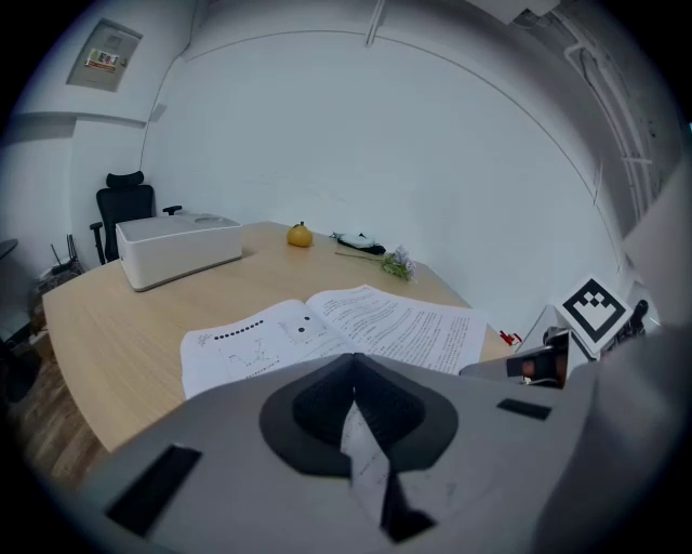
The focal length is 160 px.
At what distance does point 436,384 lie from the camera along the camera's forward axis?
0.060 meters

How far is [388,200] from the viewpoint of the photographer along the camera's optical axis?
0.833m

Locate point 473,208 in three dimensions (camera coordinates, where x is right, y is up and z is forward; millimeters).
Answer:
(743, 402, 801)

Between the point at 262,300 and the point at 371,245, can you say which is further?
the point at 371,245

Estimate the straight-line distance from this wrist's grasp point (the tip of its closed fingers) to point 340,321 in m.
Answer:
0.138

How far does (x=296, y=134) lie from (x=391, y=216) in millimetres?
707

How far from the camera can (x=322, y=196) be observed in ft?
2.764

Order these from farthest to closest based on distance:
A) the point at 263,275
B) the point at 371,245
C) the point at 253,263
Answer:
the point at 371,245
the point at 253,263
the point at 263,275

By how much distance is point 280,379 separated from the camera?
0.068 m

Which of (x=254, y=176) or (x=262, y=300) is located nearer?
(x=262, y=300)

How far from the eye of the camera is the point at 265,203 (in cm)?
86.5

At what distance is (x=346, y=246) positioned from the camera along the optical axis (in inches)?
31.35

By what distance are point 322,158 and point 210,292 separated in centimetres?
85.2

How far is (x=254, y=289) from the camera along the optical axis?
0.277 m

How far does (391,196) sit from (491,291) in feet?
3.329

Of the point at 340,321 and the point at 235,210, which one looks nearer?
the point at 340,321

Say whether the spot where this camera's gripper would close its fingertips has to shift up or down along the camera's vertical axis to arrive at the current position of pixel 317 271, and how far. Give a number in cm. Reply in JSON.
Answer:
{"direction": "up", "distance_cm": 6.5}

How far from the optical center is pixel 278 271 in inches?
14.55

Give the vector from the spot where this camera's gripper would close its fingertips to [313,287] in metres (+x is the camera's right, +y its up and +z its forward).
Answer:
(-0.086, 0.027, 0.237)

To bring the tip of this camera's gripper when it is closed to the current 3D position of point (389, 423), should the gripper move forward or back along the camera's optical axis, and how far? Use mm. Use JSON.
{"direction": "back", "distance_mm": 47}

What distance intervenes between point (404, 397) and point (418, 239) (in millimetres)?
963

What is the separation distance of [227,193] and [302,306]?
1.078m

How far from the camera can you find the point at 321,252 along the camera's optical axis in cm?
59.9

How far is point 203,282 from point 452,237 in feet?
3.684

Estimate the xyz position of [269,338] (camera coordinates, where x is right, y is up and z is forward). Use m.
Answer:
(-0.094, -0.075, 0.177)

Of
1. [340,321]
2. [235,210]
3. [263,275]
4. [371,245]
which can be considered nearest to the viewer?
[340,321]

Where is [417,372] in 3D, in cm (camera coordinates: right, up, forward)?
(3.6, -5.1, 7.5)
